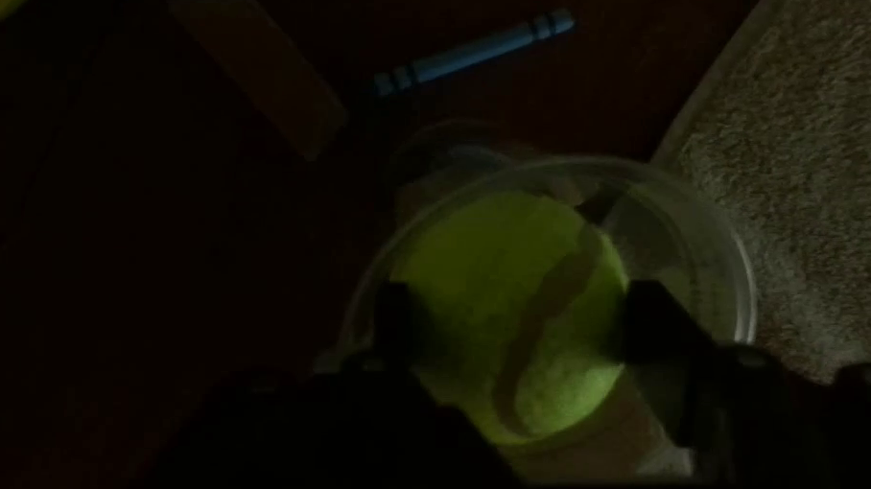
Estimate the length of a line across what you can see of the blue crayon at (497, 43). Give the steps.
True size ≈ 7.5 cm
Edges: (373, 89), (572, 17)
Size in the image = √((572 - 373)² + (89 - 17)²) = 212 px
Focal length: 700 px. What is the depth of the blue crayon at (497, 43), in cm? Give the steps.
Distance = focal length × true size / size in the image = 700 × 7.5 / 212 = 24.8 cm
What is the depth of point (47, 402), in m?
0.256
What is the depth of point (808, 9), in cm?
26.4
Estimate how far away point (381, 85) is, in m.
0.243
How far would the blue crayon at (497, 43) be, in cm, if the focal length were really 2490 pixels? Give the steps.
Distance = focal length × true size / size in the image = 2490 × 7.5 / 212 = 88.1 cm
